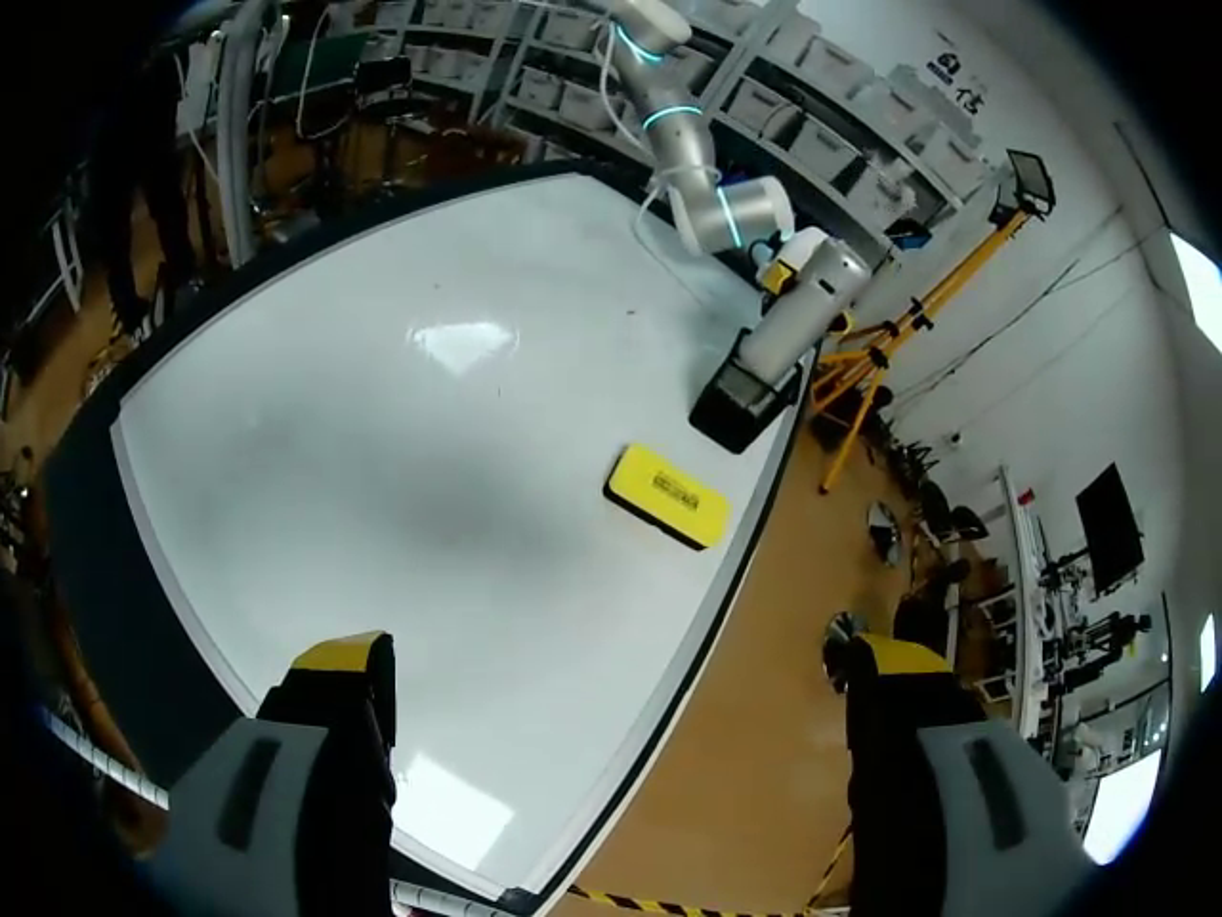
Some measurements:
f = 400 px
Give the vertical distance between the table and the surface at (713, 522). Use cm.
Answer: Its height is 2.5 cm.
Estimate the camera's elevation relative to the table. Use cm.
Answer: It's 29.2 cm up.
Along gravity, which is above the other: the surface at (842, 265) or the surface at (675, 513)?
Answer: It's the surface at (842, 265).
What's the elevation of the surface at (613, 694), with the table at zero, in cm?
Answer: It's 0.0 cm up.
